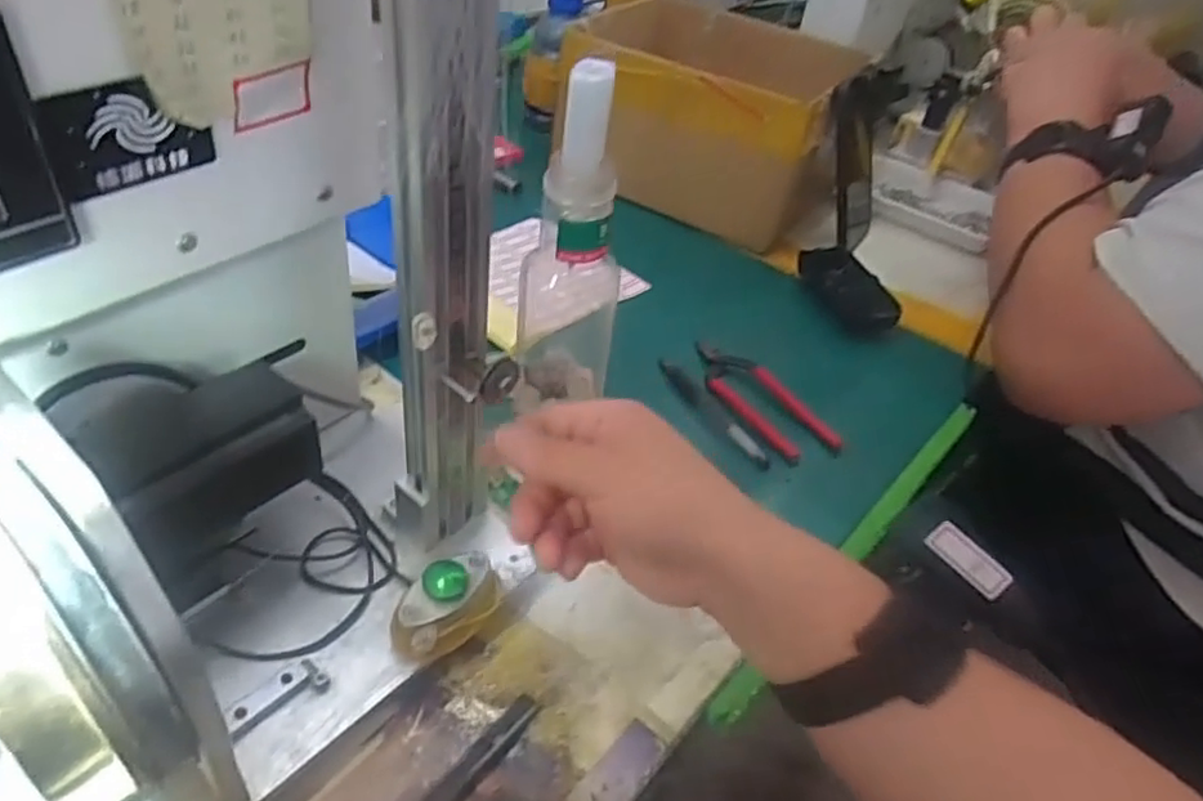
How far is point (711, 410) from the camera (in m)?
0.576
